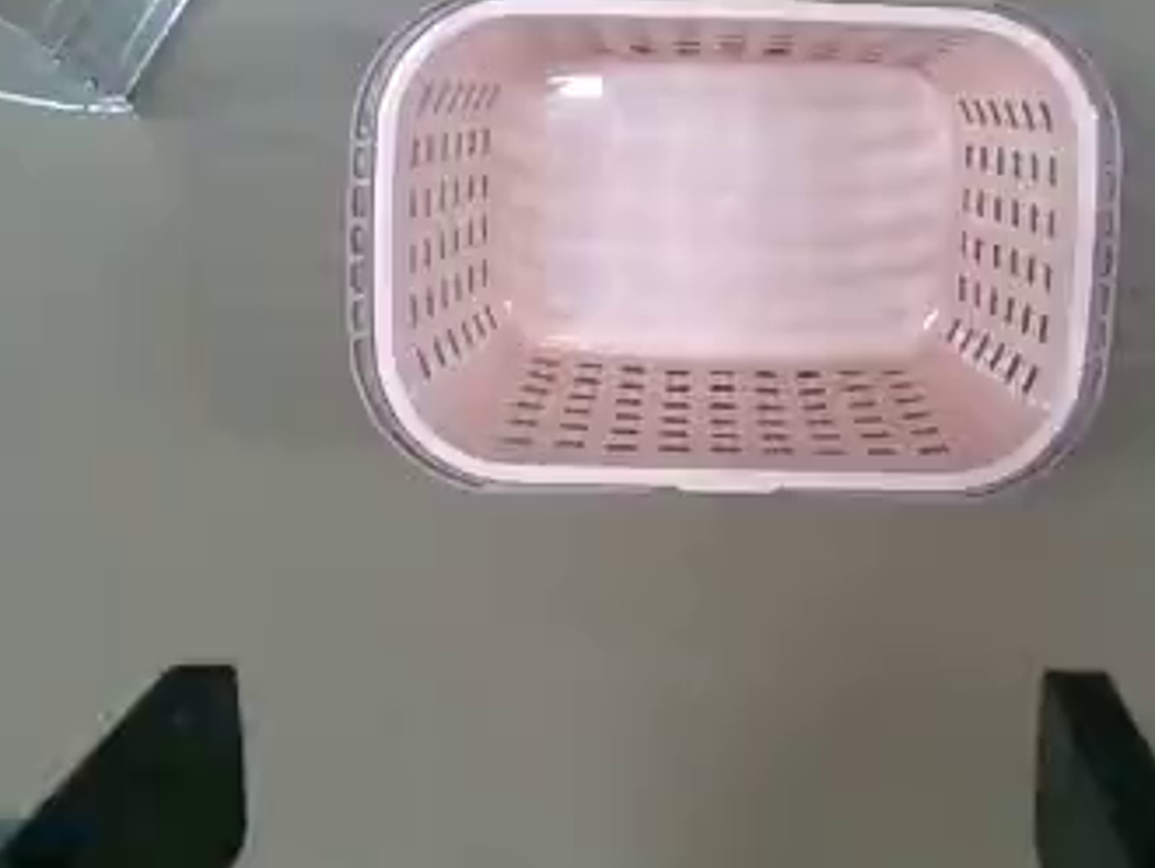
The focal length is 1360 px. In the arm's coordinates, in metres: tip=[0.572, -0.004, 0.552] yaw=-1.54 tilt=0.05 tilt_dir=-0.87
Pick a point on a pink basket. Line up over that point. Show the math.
Pink basket: at (736, 446)
Going straight down, the gripper lands at: (678, 248)
Offset right in the image ≈ 0.025 m
Offset up in the image ≈ -0.073 m
Image right, in the arm's axes = (cos(yaw), sin(yaw)) = (cos(-1.54), sin(-1.54)) = (0.031, -1.000)
Image up, in the arm's axes = (-sin(yaw), cos(yaw)) = (1.000, 0.031)
Move = offset right · image right + offset up · image up = 0.025 · (0.031, -1.000) + (-0.073) · (1.000, 0.031) = (-0.072, -0.027) m
New position = tip + move = (0.572, -0.004) + (-0.072, -0.027) = (0.500, -0.031) m
Length of the move = √((-0.072)² + (-0.027)²) = 0.077 m
Already lined up (within 0.02 m)? 0.077 ≥ 0.02, so no
